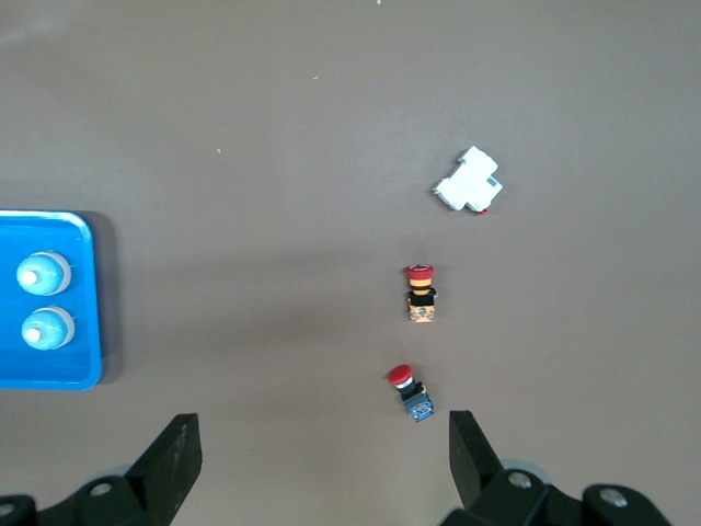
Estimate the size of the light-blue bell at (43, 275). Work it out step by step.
True size ≈ 6.1 cm
Opposite edges: (43, 252), (43, 295)
Size in the image = 295 - 252 = 43 px
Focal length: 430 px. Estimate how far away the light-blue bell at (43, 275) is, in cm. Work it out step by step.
Distance = focal length × true size / size in the image = 430 × 6.1 / 43 = 61.0 cm
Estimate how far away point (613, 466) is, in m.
0.649
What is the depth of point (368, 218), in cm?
60.2
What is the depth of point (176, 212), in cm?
60.8
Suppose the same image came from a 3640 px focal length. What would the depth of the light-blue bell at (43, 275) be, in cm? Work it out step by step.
Distance = focal length × true size / size in the image = 3640 × 6.1 / 43 = 516.4 cm
